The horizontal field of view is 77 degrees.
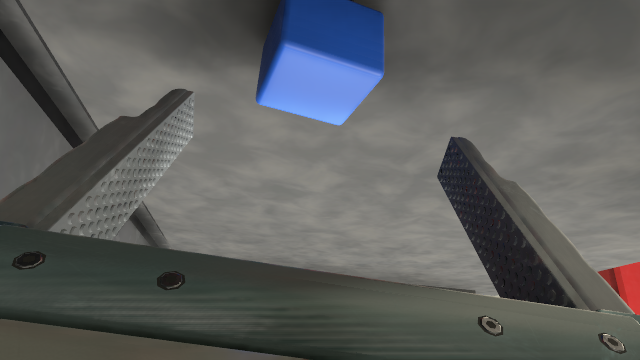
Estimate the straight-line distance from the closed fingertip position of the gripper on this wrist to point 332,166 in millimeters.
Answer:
154

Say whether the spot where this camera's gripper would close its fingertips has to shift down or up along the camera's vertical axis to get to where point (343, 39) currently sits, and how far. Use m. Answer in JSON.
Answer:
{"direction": "up", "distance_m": 0.040}

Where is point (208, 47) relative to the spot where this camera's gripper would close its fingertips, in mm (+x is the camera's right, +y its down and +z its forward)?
(-64, -53, 24)

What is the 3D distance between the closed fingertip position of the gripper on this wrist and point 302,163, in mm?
153

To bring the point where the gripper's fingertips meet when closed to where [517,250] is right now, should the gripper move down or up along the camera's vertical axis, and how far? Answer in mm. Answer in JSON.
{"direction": "down", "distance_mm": 45}

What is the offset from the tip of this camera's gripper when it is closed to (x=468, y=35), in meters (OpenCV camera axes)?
(0.076, -0.053, 0.004)

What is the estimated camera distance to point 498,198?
0.150m

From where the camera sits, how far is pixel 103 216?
12.0cm

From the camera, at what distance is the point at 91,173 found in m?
0.116

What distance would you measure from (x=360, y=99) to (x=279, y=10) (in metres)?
0.057

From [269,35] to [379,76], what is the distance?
0.209 feet

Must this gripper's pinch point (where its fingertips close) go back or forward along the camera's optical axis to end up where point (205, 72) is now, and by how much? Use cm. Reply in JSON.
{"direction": "forward", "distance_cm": 4.5}

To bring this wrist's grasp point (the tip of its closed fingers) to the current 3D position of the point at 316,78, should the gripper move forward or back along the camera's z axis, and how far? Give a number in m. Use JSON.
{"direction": "back", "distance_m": 0.020}

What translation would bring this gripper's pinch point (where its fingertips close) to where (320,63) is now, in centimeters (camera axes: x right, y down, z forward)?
(-0.1, -2.9, -2.9)

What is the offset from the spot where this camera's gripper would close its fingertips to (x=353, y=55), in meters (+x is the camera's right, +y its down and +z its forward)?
(0.014, -0.033, -0.027)

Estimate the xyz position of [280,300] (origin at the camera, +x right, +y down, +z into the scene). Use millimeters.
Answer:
(-7, 21, 71)

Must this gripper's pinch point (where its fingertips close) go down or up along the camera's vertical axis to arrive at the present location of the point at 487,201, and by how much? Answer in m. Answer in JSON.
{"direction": "down", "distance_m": 0.031}

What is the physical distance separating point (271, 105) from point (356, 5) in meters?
0.064

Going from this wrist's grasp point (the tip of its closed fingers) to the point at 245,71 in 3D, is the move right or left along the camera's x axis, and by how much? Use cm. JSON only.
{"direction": "left", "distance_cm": 4.6}

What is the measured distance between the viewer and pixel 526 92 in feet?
0.820
